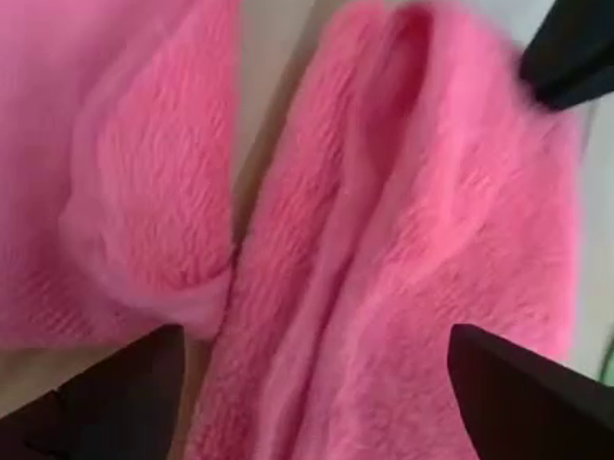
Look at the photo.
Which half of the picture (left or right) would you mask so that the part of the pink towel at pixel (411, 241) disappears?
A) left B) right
B) right
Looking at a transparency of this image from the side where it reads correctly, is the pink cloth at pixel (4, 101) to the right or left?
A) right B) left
B) left
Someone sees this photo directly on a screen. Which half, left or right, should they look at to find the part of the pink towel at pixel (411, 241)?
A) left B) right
B) right
